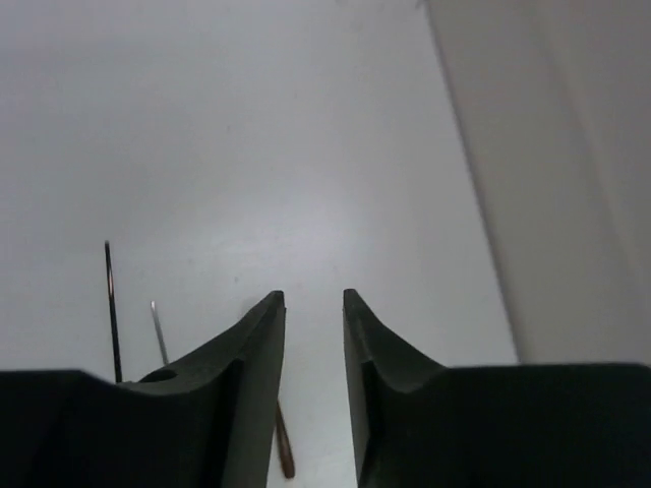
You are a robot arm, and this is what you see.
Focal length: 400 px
viewer distance to the point at (475, 406): 1.6 in
depth to the point at (183, 41): 16.4 in
the point at (197, 88) depth from viewpoint: 16.2 in
